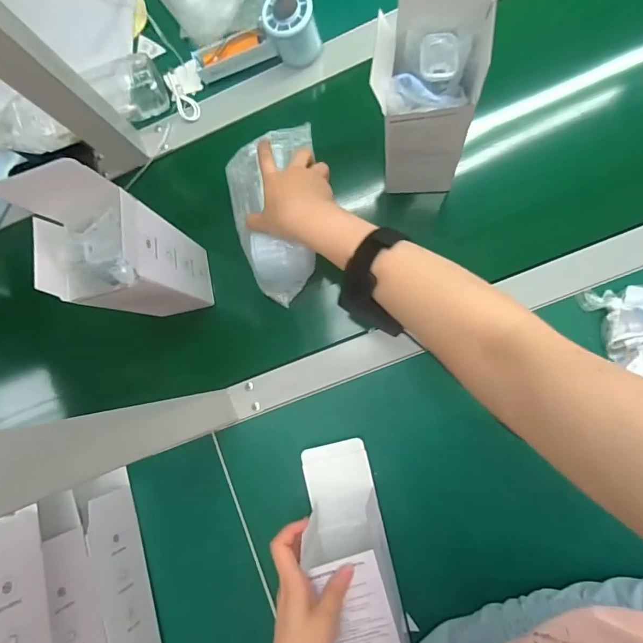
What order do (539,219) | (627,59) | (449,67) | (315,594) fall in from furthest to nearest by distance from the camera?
(539,219) > (627,59) > (315,594) > (449,67)

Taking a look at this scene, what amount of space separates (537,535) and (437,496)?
0.10 meters

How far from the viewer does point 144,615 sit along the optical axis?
0.47 m

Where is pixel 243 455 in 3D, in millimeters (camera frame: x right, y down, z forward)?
(-93, 161, 511)

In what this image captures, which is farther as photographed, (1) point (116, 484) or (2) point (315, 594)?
(1) point (116, 484)

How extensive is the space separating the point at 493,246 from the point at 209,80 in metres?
1.19

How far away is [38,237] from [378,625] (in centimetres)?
44.9

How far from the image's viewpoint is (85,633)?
0.41 m

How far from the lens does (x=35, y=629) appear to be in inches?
13.93

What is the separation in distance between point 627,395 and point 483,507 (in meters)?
0.30

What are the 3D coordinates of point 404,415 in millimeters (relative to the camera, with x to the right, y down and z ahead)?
(100, 114, 519)

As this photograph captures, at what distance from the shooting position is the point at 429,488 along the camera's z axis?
19.67 inches

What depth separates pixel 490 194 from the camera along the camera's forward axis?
55.53 inches

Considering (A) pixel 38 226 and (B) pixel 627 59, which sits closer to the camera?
(A) pixel 38 226

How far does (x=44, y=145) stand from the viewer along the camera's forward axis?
53.4 cm

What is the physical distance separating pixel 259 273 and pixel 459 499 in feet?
1.11

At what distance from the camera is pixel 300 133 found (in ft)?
1.68

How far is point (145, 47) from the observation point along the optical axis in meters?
0.56

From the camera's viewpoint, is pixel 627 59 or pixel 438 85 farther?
pixel 627 59

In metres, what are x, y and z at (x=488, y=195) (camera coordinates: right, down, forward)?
(0.542, -0.409, 1.416)

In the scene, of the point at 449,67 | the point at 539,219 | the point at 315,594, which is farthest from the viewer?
the point at 539,219

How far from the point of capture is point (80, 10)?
0.57 metres

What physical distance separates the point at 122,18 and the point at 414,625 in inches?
32.35
